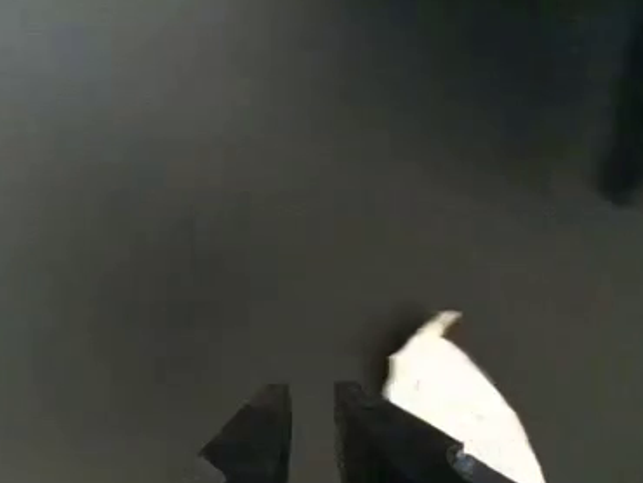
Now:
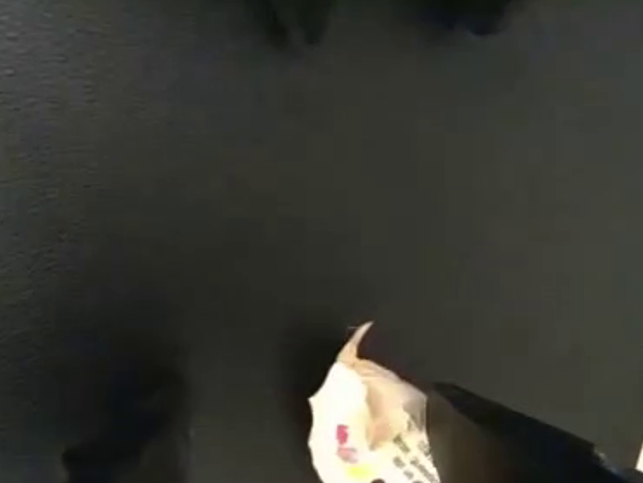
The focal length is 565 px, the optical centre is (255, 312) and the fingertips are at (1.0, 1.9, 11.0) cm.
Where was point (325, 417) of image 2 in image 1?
[407, 372]
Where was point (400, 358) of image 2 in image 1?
[476, 349]
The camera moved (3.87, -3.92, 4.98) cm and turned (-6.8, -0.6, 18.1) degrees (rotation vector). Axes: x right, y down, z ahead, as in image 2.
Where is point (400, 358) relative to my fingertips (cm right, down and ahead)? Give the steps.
Same point in image 1: (476, 349)
Lens distortion: small
Corrected for the turn = (476, 349) rotated by (6.8, 0.6, -18.1) degrees = (474, 211)
Parallax in y = 211 − 358 = -147 px
Pixels from centre = 211 − 312 = -101 px
Depth = (focal length × move down − pixels from centre × move ahead) ÷ parallax = (565 × (-3.92) − (-101) × 4.98) ÷ (-147) = (-2214.8 − (-502.98)) ÷ (-147) = -1711.82 ÷ (-147) = 11.6 cm
Right of the camera = (x − centre x) × depth ÷ focal length = (400 − 255) × 11.6 ÷ 565 = 3.0 cm
Down from the camera = (y − centre y) × depth ÷ focal length = (358 − 312) × 11.6 ÷ 565 = 0.9 cm
From the fingertips = (right, down, depth) − fingertips = (3.0, 0.9, 11.6) − (1.0, 1.9, 11.0) = (2.0, -1.0, 0.6) cm
Between the fingers? maybe
